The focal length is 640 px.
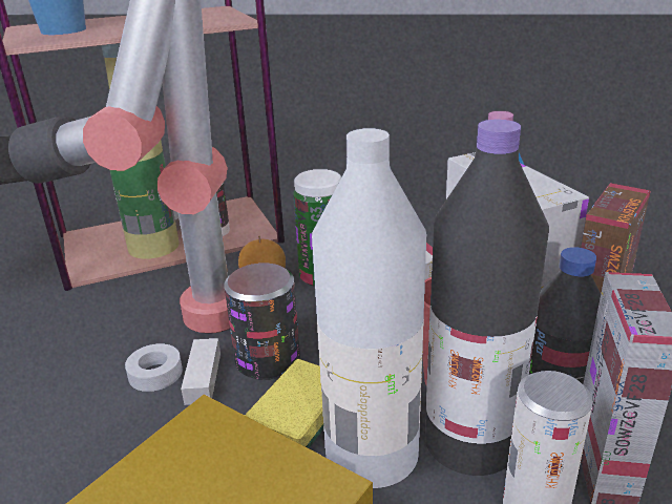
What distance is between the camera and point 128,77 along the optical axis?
2.010 feet

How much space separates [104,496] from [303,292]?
1.298 feet

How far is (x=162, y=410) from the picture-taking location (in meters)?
0.663

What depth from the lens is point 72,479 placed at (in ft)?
1.924

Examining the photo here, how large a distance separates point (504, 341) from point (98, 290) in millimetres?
593

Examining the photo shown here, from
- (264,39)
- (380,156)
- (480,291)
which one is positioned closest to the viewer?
(380,156)

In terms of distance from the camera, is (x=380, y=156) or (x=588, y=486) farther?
(x=588, y=486)

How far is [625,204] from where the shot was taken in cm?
62.1

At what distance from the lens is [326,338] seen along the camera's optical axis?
1.669 ft

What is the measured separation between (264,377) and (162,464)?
0.575 feet

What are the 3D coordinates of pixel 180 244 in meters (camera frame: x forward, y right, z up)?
(0.970, -0.238, 0.012)

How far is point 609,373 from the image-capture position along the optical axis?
0.502m

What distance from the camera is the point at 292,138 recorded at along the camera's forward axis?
1.401 m

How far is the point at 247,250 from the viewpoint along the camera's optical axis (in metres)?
0.846

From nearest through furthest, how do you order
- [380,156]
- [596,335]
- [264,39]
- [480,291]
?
[380,156], [480,291], [596,335], [264,39]

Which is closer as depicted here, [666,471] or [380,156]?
[380,156]

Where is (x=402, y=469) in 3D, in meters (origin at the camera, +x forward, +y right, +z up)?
(0.566, 0.059, -0.194)

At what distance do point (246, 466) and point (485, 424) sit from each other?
0.674ft

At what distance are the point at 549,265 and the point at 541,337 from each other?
0.084m

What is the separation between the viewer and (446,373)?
1.752ft

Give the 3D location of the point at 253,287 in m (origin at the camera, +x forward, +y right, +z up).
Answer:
(0.659, -0.085, -0.036)

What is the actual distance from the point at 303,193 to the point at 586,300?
368 mm
